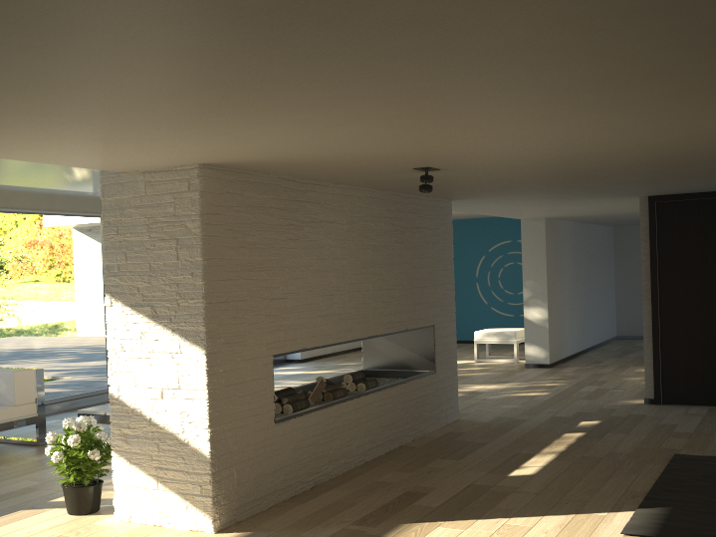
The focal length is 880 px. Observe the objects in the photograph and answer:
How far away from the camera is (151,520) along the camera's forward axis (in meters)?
4.78

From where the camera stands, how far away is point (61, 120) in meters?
3.19

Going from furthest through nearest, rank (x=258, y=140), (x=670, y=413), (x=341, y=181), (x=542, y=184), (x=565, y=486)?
(x=670, y=413)
(x=542, y=184)
(x=341, y=181)
(x=565, y=486)
(x=258, y=140)

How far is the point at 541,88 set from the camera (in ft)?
9.96

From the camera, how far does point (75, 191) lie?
9.27 m

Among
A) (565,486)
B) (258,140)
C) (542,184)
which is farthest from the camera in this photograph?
(542,184)

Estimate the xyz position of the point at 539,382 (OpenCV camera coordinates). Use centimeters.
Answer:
(208, 131, 1027)

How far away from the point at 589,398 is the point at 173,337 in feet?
17.9

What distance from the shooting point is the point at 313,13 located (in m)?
2.03

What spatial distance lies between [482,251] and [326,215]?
32.9 ft

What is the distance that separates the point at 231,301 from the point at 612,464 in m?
2.89

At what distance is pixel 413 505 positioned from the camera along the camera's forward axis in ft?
16.6

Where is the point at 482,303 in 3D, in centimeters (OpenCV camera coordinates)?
(217, 61, 1558)

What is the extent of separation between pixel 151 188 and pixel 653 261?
5330mm

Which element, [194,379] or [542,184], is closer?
[194,379]

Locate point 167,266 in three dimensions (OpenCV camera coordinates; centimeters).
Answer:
(-102, -1, 470)

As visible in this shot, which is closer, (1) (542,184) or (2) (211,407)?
(2) (211,407)

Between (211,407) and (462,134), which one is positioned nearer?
(462,134)

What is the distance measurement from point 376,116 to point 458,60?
89 centimetres

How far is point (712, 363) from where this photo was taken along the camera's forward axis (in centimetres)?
822

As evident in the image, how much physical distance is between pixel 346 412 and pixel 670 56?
382 centimetres

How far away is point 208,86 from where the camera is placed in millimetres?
2747

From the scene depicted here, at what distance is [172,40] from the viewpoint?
2.20 meters
